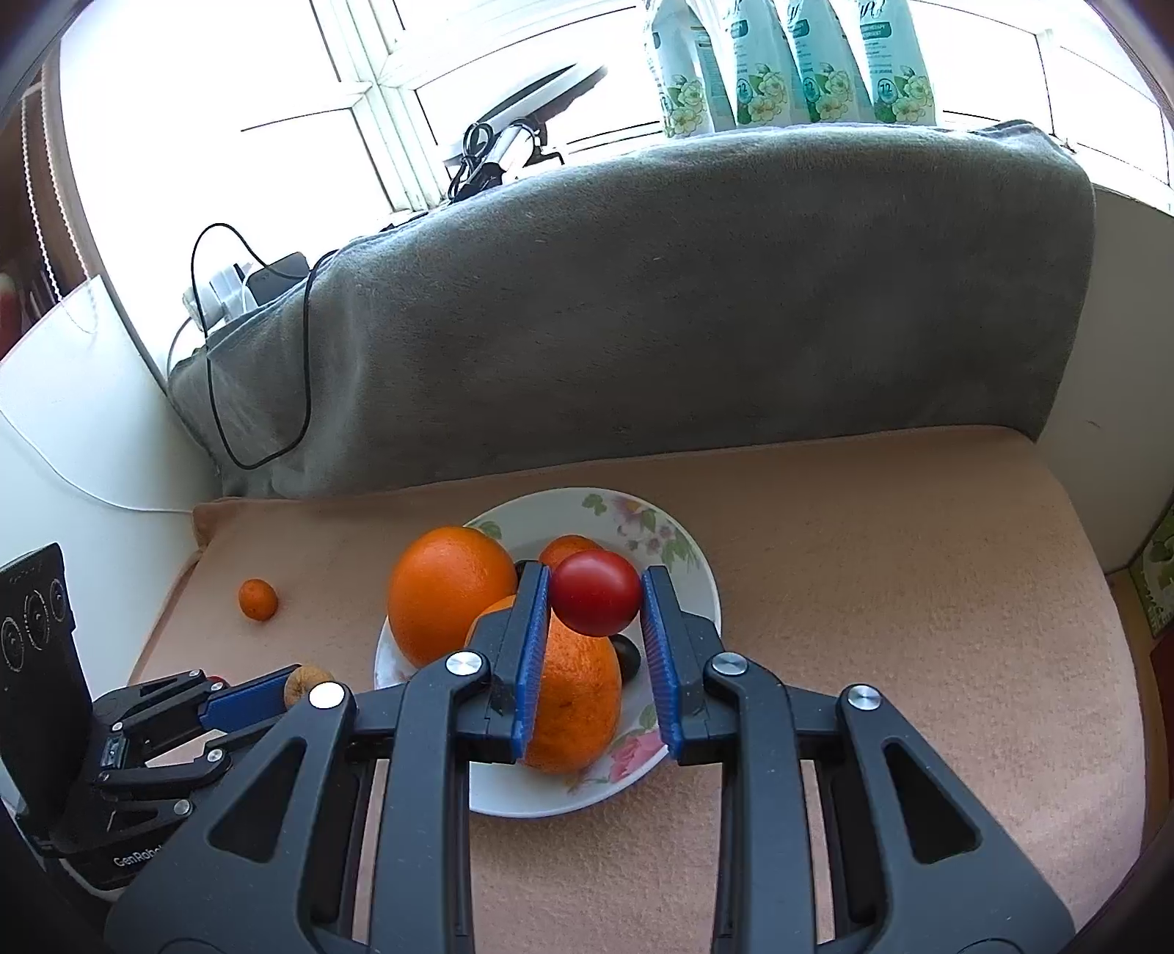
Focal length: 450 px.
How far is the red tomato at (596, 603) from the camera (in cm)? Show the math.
Actual size: about 2.4 cm
Endpoints: (596, 548), (596, 637)
Size in pixels = 637 - 548 = 89 px
Depth = focal length * actual size / size in pixels = 450 * 2.4 / 89 = 12.1 cm
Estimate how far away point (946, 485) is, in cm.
19.8
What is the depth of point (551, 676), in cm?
13.7
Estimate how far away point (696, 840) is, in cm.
12.7
